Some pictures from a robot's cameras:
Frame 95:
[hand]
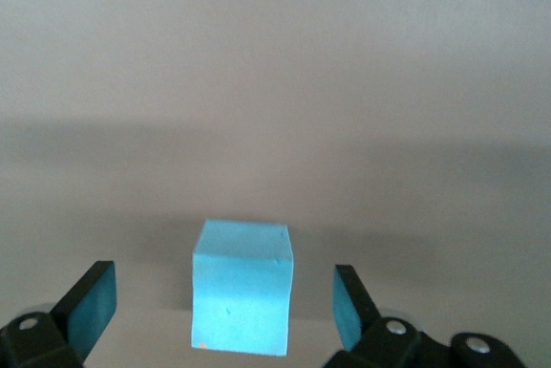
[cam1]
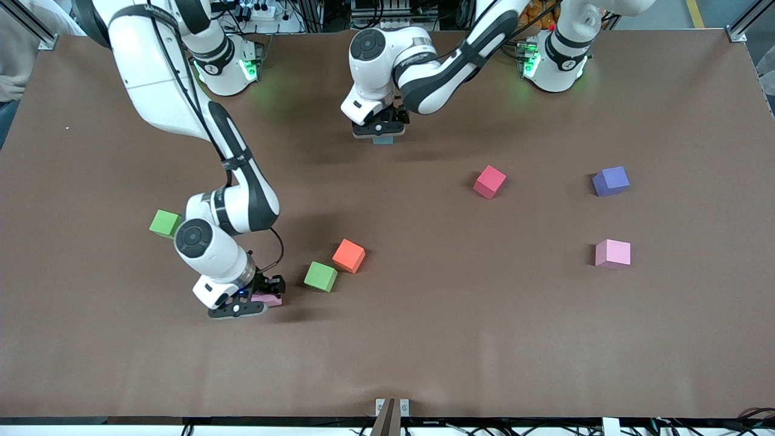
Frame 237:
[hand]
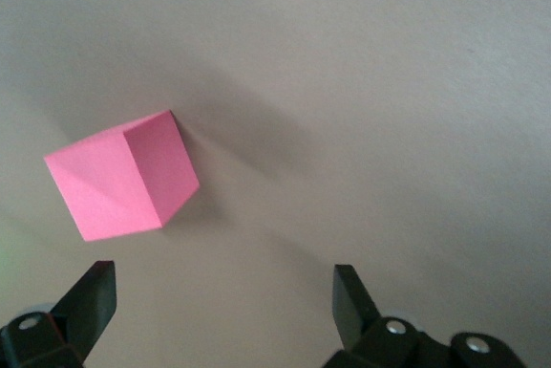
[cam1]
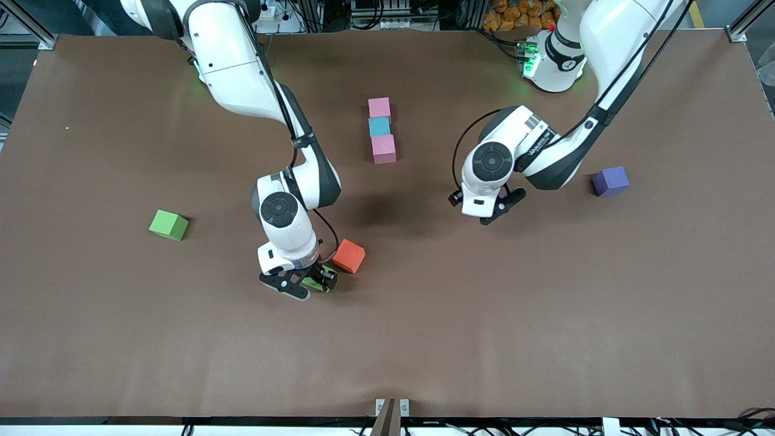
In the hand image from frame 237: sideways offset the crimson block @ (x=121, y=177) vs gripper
left by 0.062 meters
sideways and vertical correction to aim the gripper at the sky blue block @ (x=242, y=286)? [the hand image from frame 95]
right by 0.007 meters; down by 0.023 meters
